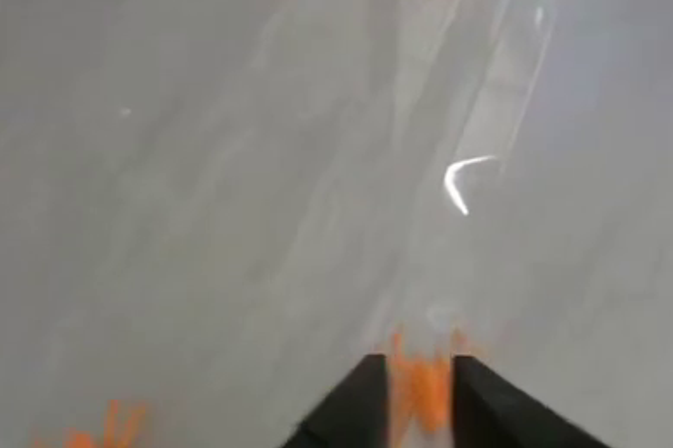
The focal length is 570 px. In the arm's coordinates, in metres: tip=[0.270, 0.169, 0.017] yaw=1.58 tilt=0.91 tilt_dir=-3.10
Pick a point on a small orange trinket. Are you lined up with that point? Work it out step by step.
Small orange trinket: at (421, 391)
Where the gripper would land if lowered vertically: (426, 430)
Gap right in the picture ≈ -0.001 m
Gap up in the picture ≈ 0.009 m
Picture right, in the arm's axes = (cos(yaw), sin(yaw)) = (cos(1.58), sin(1.58)) = (-0.009, 1.000)
Picture up, in the arm's axes = (-sin(yaw), cos(yaw)) = (-1.000, -0.009)
Move = gap right · picture right + gap up · picture up = -0.001 · (-0.009, 1.000) + 0.009 · (-1.000, -0.009) = (-0.009, -0.001) m
Target = tip + move = (0.270, 0.169) + (-0.009, -0.001) = (0.261, 0.168) m
Length of the move = √((-0.009)² + (-0.001)²) = 0.009 m
Lined up (within 0.02 m)? 0.009 < 0.02, so yes
